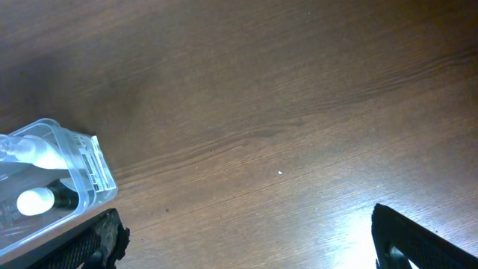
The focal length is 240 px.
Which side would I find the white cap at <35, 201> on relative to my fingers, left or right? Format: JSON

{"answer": "left"}

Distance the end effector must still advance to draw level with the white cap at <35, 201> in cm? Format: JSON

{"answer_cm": 14.9}

